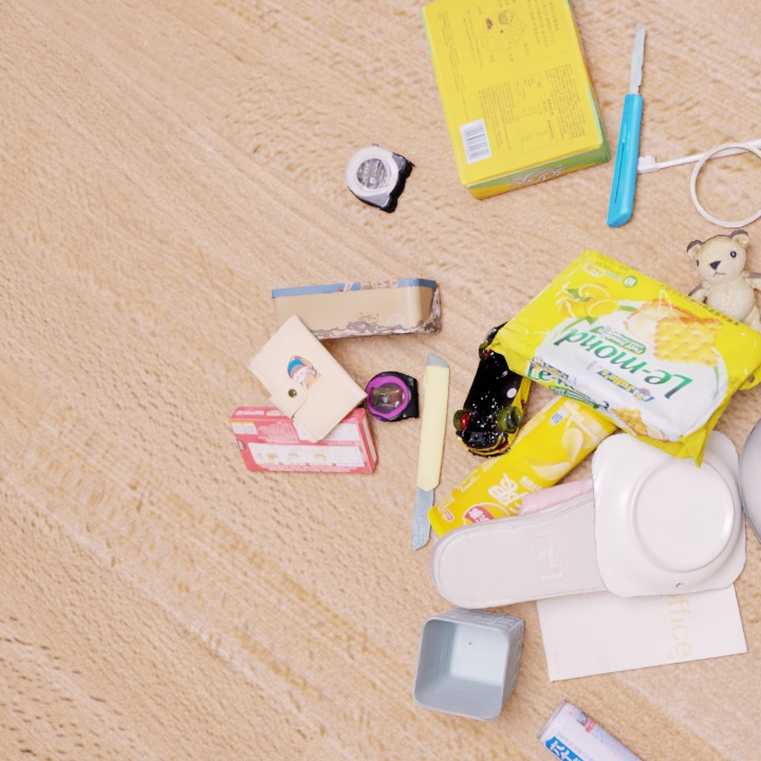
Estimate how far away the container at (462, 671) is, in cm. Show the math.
Edge pixels: (477, 610), (460, 716)
Real size across the line of sight ≈ 10.9 cm
Size in the image = sqrt((477 - 460)^2 + (716 - 610)^2) = 107 px
Focal length ≈ 970 px
Distance from the camera = focal length * real size / size in the image = 970 * 10.9 / 107 = 98.8 cm
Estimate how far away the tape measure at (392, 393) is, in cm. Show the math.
Edge pixels: (365, 400), (418, 399)
Real size across the line of sight ≈ 5.8 cm
Size in the image = sqrt((418 - 365)^2 + (400 - 399)^2) = 53 px
Distance from the camera = focal length * real size / size in the image = 970 * 5.8 / 53 = 106.2 cm
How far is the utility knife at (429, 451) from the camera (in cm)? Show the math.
Edge pixels: (437, 355), (424, 545)
Real size across the line of sight ≈ 20.9 cm
Size in the image = sqrt((437 - 424)^2 + (545 - 355)^2) = 190 px
Distance from the camera = focal length * real size / size in the image = 970 * 20.9 / 190 = 106.7 cm
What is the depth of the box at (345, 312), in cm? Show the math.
Edge pixels: (276, 314), (440, 303)
Real size across the line of sight ≈ 17.8 cm
Size in the image = sqrt((440 - 276)^2 + (314 - 303)^2) = 164 px
Distance from the camera = focal length * real size / size in the image = 970 * 17.8 / 164 = 105.3 cm
